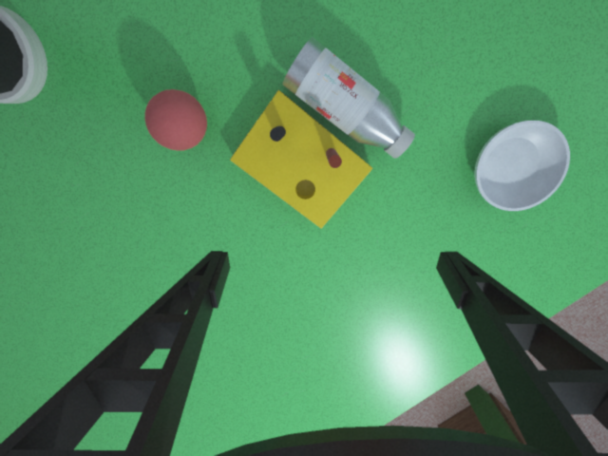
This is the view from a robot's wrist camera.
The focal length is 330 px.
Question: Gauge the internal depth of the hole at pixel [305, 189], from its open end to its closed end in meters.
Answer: 0.015

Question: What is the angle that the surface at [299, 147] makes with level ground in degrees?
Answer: 0

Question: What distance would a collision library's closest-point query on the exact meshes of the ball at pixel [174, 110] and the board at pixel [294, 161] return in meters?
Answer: 0.033

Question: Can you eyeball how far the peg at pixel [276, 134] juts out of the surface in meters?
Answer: 0.039

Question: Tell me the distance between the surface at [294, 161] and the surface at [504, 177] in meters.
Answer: 0.231

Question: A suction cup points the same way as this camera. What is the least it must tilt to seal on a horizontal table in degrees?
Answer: 20

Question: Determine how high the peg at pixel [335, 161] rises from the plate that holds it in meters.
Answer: 0.057

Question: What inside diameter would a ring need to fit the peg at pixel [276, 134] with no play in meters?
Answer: 0.012

